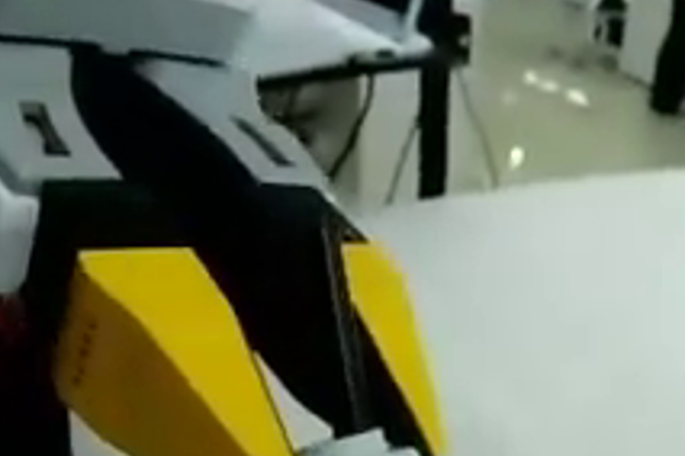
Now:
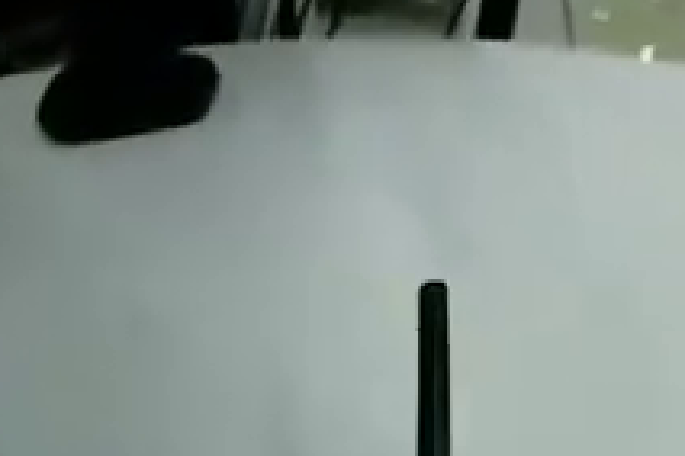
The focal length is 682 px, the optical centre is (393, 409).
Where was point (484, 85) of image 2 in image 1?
[455, 230]
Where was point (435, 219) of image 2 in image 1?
[465, 325]
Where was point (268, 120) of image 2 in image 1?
hidden
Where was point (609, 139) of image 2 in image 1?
[549, 249]
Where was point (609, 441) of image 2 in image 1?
[613, 422]
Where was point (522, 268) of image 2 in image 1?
[528, 342]
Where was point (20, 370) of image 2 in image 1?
out of view
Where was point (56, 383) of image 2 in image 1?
out of view
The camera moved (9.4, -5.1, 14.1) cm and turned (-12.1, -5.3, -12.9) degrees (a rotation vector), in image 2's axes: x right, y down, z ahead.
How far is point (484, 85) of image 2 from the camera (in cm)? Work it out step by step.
In image 1: (455, 230)
Lens distortion: too large to triangulate
Depth by eye ≈ 37.1 cm
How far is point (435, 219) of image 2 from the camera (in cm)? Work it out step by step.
In image 1: (465, 325)
Lens distortion: small
Without the rotation = (465, 325) rotated by (12.1, 5.3, 12.9) degrees = (569, 198)
Parallax in x = 569 - 435 = 134 px
Pixels from centre = 569 - 393 = 176 px
Depth = (focal length · move right - pixels from centre · move ahead) / parallax = (682 · 9.4 - 176 · 14.1) / 134 = (6410.8 - 2481.6) / 134 = 3929.2 / 134 = 29.3 cm
